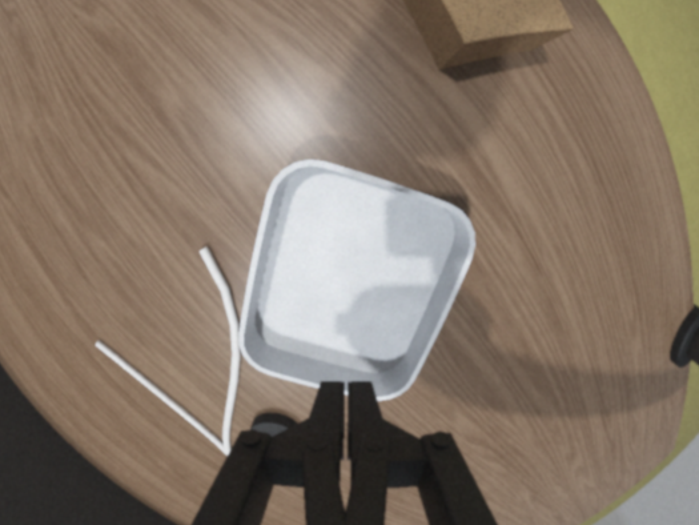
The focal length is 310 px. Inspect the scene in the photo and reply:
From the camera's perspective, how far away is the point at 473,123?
7.11 inches

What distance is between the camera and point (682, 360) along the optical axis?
9.04 inches

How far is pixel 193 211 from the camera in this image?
19.8cm

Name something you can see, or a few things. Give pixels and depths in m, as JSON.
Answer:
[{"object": "tray", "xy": [350, 277], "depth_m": 0.210}, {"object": "box", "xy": [477, 4], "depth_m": 0.113}]

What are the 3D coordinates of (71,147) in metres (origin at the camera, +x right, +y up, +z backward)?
(-0.240, 0.103, -0.177)

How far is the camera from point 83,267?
0.210 m

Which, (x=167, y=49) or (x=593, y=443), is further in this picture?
(x=593, y=443)

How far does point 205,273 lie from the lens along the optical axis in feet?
0.697

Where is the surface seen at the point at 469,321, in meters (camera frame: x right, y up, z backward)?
(0.093, -0.045, -0.224)

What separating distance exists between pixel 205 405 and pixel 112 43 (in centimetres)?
33.7

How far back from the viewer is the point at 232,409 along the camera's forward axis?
24.7 centimetres

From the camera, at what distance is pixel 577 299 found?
0.220 metres

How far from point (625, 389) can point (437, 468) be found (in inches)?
16.28

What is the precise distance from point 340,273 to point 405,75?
0.460ft

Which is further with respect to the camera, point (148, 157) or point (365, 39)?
point (148, 157)

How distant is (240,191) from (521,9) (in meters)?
0.208

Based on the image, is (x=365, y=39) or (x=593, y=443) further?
(x=593, y=443)

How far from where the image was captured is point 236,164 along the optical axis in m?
0.189
